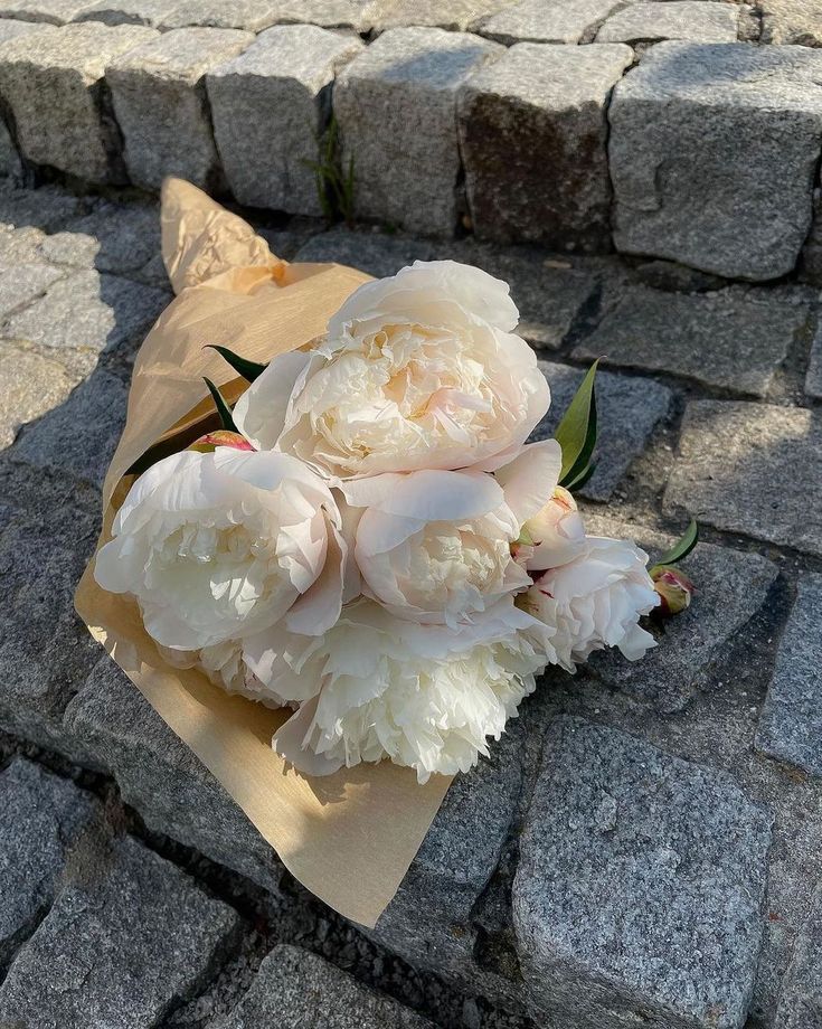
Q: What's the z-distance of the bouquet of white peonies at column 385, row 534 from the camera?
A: around 65.3 centimetres
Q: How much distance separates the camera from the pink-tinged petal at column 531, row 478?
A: around 69.9 centimetres
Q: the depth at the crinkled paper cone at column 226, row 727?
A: around 72.8 centimetres
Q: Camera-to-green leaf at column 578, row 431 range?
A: around 79.6 centimetres
